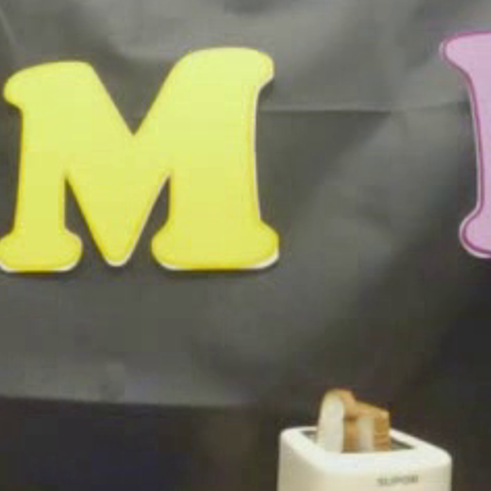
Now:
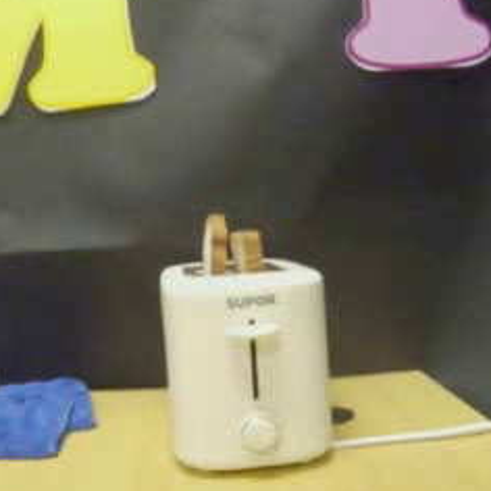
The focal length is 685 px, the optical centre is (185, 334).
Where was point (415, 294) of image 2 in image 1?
[489, 454]
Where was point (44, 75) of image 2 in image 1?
[168, 232]
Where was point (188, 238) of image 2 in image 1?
[300, 404]
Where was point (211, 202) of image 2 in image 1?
[325, 373]
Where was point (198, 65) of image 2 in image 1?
[320, 238]
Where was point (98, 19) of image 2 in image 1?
[226, 181]
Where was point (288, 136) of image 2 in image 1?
[397, 309]
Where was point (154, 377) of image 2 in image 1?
out of view
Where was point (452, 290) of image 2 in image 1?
out of view
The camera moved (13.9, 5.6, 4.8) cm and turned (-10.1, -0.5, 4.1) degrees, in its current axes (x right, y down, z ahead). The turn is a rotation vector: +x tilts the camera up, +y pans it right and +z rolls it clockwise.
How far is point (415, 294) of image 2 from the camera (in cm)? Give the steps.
Match in image 1: (489, 454)
Lens distortion: too large to triangulate
Depth by eye ≈ 75.1 cm
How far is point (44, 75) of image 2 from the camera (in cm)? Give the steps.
Match in image 1: (168, 232)
Lens distortion: too large to triangulate
Depth by eye ≈ 76.6 cm
